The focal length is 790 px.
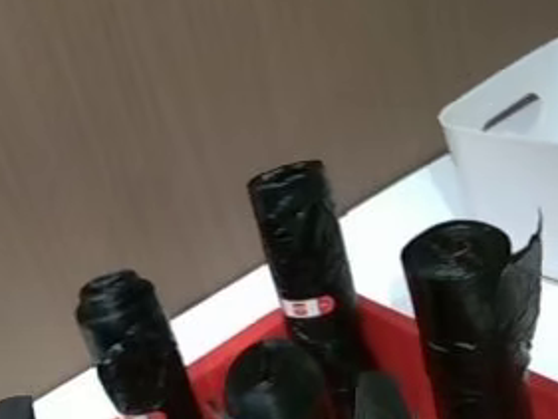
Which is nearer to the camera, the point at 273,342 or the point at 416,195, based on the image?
the point at 273,342

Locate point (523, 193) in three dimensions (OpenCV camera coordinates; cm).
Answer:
(16.1, -1.2, 55.1)

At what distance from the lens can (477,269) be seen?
0.332 m

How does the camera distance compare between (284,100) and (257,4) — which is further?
(284,100)

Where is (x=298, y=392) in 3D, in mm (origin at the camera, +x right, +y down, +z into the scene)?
(6, 66, 293)

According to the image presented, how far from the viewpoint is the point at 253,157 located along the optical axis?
66.4cm

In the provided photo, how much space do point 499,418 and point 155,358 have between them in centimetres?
15.8

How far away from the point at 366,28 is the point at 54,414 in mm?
416

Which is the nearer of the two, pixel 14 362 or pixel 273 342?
pixel 273 342

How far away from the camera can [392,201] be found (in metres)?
0.746

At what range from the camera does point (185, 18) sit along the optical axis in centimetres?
59.3

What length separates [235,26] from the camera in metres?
0.621

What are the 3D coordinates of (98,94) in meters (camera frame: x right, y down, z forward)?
(-0.134, -0.085, 0.564)

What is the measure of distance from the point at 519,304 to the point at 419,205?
1.264 ft

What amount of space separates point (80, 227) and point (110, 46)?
0.138 m

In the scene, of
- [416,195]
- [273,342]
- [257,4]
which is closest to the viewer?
[273,342]

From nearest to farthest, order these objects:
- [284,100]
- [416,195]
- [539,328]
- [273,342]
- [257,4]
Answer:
[273,342], [539,328], [257,4], [284,100], [416,195]

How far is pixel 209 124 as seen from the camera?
629 millimetres

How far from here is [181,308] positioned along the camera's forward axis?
25.87 inches

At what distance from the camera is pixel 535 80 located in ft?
2.175

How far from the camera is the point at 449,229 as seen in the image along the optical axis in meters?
0.358

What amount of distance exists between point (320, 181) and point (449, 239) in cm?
10.8

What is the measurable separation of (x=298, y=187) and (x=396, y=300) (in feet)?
0.687
